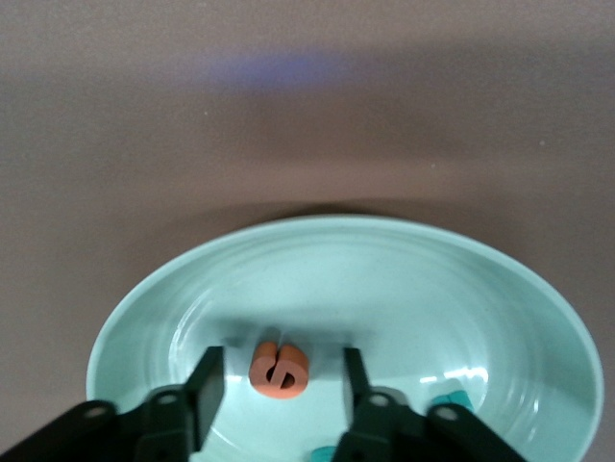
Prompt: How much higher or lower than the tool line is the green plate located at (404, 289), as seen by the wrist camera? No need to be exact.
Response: Up 4 cm

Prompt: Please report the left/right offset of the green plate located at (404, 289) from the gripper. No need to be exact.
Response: Right 5 cm

